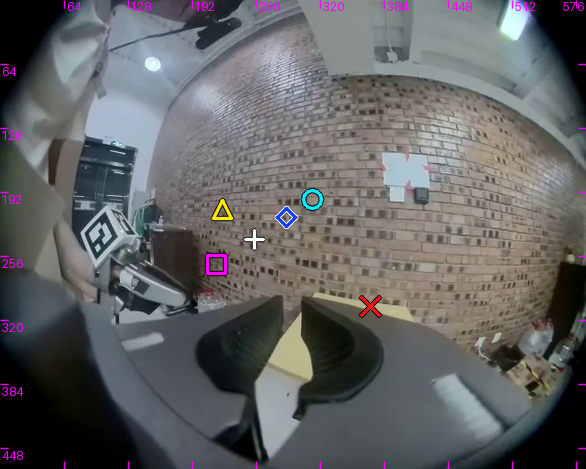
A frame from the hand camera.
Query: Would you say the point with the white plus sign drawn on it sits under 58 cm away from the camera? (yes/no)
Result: No
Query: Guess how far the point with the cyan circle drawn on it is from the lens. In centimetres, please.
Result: About 91.5 cm.
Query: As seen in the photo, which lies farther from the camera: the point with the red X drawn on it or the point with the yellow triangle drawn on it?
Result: The point with the yellow triangle drawn on it is farther.
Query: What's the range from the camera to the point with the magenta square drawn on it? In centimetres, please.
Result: Roughly 134.0 cm from the viewpoint.
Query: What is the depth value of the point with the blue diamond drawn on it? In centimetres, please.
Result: Estimated at 99.8 cm.
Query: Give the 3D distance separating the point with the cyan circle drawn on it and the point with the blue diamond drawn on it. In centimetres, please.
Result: The distance is about 23.3 cm.
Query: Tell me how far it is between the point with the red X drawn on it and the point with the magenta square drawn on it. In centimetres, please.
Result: approx 143.5 cm
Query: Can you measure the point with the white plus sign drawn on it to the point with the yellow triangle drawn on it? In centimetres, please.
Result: They're about 49.8 cm apart.
